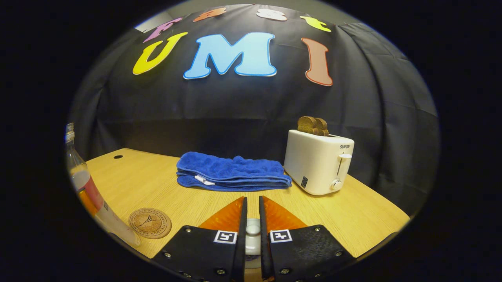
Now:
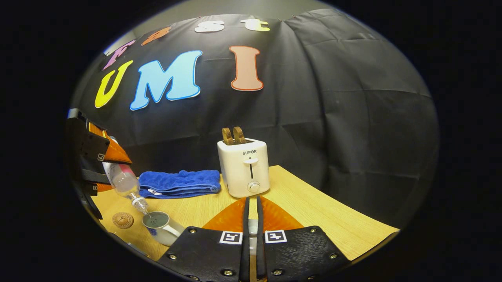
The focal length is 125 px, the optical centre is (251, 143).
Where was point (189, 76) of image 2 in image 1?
[263, 55]
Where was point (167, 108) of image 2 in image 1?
[233, 83]
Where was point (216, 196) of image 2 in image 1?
[287, 191]
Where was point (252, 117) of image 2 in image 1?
[321, 112]
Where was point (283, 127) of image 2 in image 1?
[346, 128]
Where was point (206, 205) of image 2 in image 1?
[279, 202]
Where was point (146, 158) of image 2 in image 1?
[191, 136]
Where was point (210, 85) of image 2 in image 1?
[284, 69]
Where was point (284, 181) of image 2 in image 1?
[348, 182]
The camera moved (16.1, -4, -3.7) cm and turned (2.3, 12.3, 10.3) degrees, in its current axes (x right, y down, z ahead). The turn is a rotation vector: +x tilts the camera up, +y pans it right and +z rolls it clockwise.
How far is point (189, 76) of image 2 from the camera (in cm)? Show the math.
In image 1: (263, 55)
Lens distortion: too large to triangulate
Estimated depth ≈ 42.1 cm
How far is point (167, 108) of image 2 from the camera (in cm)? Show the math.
In image 1: (233, 83)
Lens distortion: too large to triangulate
Estimated depth ≈ 41.6 cm
